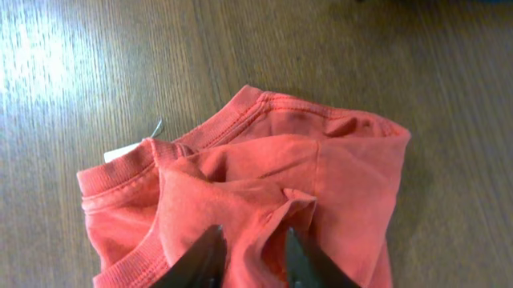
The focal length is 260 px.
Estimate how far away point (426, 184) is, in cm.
17.7
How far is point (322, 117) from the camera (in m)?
0.175
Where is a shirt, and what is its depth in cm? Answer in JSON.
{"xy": [337, 161], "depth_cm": 12.8}
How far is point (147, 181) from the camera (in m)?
0.149
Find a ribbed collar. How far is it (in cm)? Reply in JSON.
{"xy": [121, 180], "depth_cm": 14.3}
